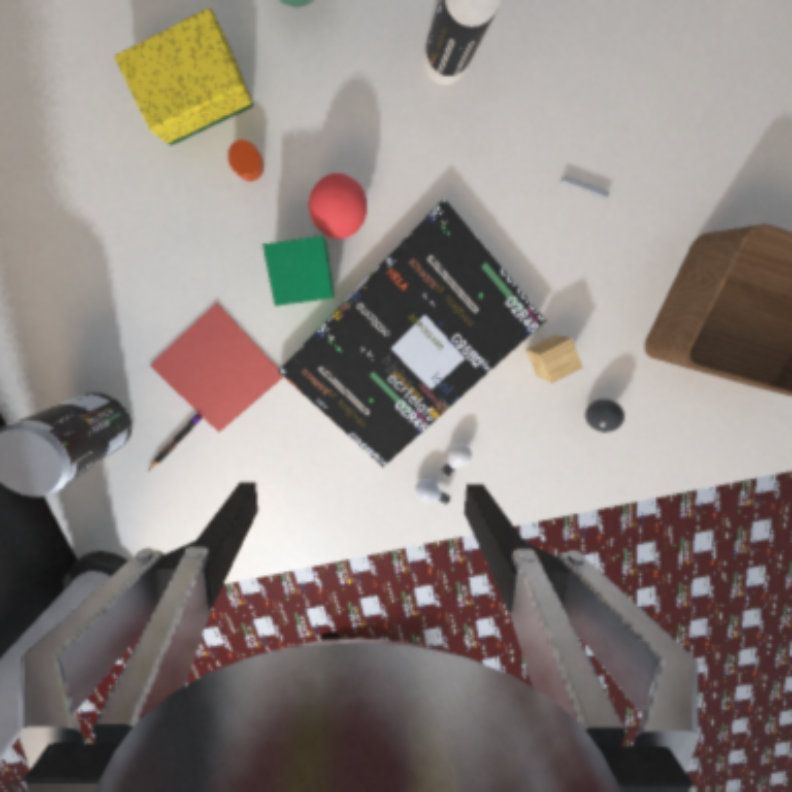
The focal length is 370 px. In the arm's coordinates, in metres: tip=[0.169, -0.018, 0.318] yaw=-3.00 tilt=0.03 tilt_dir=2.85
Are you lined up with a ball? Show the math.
Ball: pixel (339, 205)
Spot straight below the gripper: (356, 370)
Offset right in the picture ≈ -0.016 m
Offset up in the picture ≈ 0.160 m
Picture right, in the arm's axes = (cos(yaw), sin(yaw)) = (cos(-3.00), sin(-3.00)) = (-0.990, -0.141)
Picture up, in the arm's axes = (-sin(yaw), cos(yaw)) = (0.141, -0.990)
Move = offset right × picture right + offset up × picture up = -0.016 × (-0.990, -0.141) + 0.160 × (0.141, -0.990) = (0.038, -0.156) m
Target = tip + move = (0.169, -0.018) + (0.038, -0.156) = (0.207, -0.174) m
Distance to move = √(0.038² + (-0.156)²) = 0.161 m
Lined up (within 0.02 m)? 0.161 ≥ 0.02, so no
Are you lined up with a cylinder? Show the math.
Cylinder: pixel (246, 159)
Spot straight below the gripper: (356, 370)
Offset right in the picture ≈ -0.105 m
Offset up in the picture ≈ 0.205 m
Picture right, in the arm's axes = (cos(yaw), sin(yaw)) = (cos(-3.00), sin(-3.00)) = (-0.990, -0.141)
Picture up, in the arm's axes = (-sin(yaw), cos(yaw)) = (0.141, -0.990)
Move = offset right × picture right + offset up × picture up = -0.105 × (-0.990, -0.141) + 0.205 × (0.141, -0.990) = (0.133, -0.188) m
Target = tip + move = (0.169, -0.018) + (0.133, -0.188) = (0.302, -0.206) m
Distance to move = √(0.133² + (-0.188)²) = 0.230 m
Lined up (within 0.02 m)? 0.230 ≥ 0.02, so no
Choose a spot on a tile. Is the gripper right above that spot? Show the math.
Tile: pixel (217, 368)
Spot straight below the gripper: (356, 370)
Offset right in the picture ≈ -0.159 m
Offset up in the picture ≈ -0.001 m
Picture right, in the arm's axes = (cos(yaw), sin(yaw)) = (cos(-3.00), sin(-3.00)) = (-0.990, -0.141)
Picture up, in the arm's axes = (-sin(yaw), cos(yaw)) = (0.141, -0.990)
Move = offset right × picture right + offset up × picture up = -0.159 × (-0.990, -0.141) + (-0.001) × (0.141, -0.990) = (0.157, 0.023) m
Target = tip + move = (0.169, -0.018) + (0.157, 0.023) = (0.326, 0.005) m
Distance to move = √(0.157² + 0.023²) = 0.159 m
Lined up (within 0.02 m)? 0.159 ≥ 0.02, so no
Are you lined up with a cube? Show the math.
Cube: pixel (553, 357)
Spot straight below the gripper: (356, 370)
Offset right in the picture ≈ 0.213 m
Offset up in the picture ≈ 0.019 m
Picture right, in the arm's axes = (cos(yaw), sin(yaw)) = (cos(-3.00), sin(-3.00)) = (-0.990, -0.141)
Picture up, in the arm's axes = (-sin(yaw), cos(yaw)) = (0.141, -0.990)
Move = offset right × picture right + offset up × picture up = 0.213 × (-0.990, -0.141) + 0.019 × (0.141, -0.990) = (-0.208, -0.049) m
Target = tip + move = (0.169, -0.018) + (-0.208, -0.049) = (-0.039, -0.067) m
Distance to move = √((-0.208)² + (-0.049)²) = 0.214 m
Lined up (within 0.02 m)? 0.214 ≥ 0.02, so no
